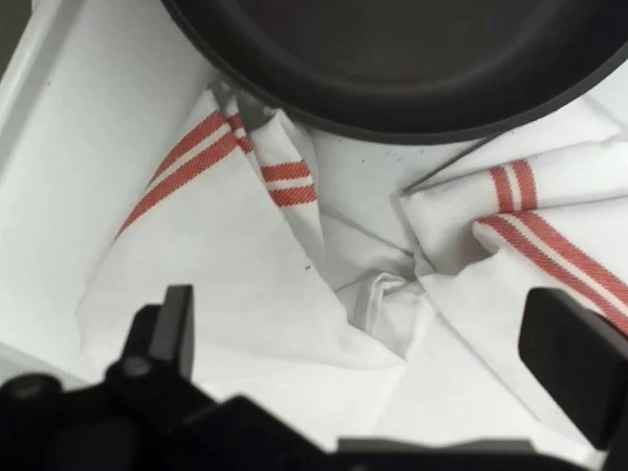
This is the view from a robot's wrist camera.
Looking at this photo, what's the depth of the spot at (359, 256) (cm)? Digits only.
39
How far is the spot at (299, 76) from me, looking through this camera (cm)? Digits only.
36
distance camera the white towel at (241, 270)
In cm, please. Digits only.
32
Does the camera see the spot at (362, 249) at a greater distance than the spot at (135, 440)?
yes
